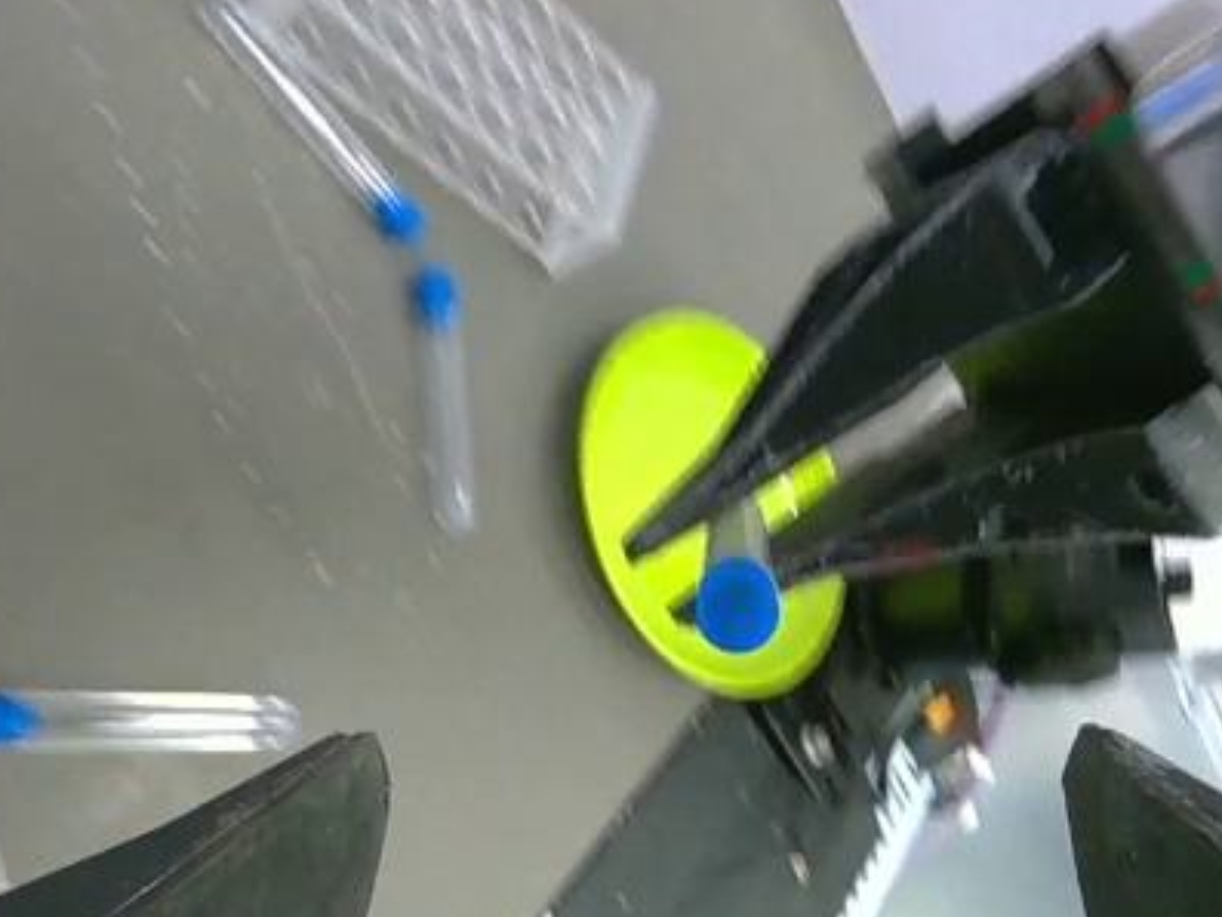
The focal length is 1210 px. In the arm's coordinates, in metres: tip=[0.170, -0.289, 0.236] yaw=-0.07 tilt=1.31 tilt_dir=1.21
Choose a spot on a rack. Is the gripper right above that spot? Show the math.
Rack: at (466, 69)
Spot straight below the gripper: (65, 872)
Error right in the picture ≈ 0.084 m
Error up in the picture ≈ 0.289 m
Picture right, in the arm's axes = (cos(yaw), sin(yaw)) = (cos(-0.07), sin(-0.07)) = (0.998, -0.070)
Picture up, in the arm's axes = (-sin(yaw), cos(yaw)) = (0.070, 0.998)
Move = error right × picture right + error up × picture up = 0.084 × (0.998, -0.070) + 0.289 × (0.070, 0.998) = (0.104, 0.283) m
Goal = tip + move = (0.170, -0.289) + (0.104, 0.283) = (0.274, -0.006) m
Distance to move = √(0.104² + 0.283²) = 0.302 m
Lined up (within 0.02 m)? 0.302 ≥ 0.02, so no
